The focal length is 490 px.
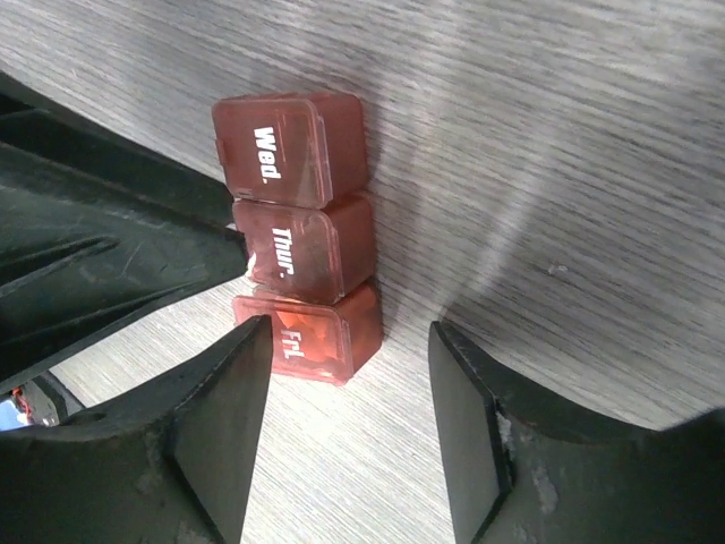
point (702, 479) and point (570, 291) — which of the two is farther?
point (570, 291)

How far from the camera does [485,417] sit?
86mm

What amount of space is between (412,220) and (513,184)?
32 millimetres

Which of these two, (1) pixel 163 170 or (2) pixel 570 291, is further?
(1) pixel 163 170

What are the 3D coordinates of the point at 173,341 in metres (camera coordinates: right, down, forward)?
(-0.102, 0.037, 0.261)

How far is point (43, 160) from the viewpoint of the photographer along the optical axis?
110 mm

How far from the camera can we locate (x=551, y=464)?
2.30 inches

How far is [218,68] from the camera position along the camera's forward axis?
0.161m

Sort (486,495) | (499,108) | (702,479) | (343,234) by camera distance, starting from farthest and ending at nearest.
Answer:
(343,234), (499,108), (486,495), (702,479)

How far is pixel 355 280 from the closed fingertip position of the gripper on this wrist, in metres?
0.016

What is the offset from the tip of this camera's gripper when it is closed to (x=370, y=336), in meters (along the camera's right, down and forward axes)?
(0.008, 0.003, 0.009)

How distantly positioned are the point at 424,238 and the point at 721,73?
7.6 centimetres

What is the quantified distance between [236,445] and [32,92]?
11.0cm

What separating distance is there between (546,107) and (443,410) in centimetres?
7.6

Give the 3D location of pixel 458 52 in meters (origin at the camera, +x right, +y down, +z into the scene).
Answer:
(0.022, -0.051, 0.115)

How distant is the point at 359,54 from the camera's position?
5.10 inches

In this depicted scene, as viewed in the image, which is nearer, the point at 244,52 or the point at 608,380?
the point at 608,380

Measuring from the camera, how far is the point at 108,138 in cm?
13.6

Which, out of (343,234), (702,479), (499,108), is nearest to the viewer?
(702,479)

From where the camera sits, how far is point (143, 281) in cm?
13.0

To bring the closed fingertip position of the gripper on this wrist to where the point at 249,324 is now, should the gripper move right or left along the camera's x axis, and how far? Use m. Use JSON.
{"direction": "left", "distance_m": 0.026}

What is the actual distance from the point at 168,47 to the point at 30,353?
0.112m

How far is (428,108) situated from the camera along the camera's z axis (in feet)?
0.408

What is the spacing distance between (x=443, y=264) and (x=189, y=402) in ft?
0.270

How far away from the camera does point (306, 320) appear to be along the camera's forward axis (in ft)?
0.486

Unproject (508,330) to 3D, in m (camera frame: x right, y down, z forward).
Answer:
(0.041, 0.016, 0.138)

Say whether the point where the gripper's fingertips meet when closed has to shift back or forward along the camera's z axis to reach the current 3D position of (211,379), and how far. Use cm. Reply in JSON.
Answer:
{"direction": "back", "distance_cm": 5.5}
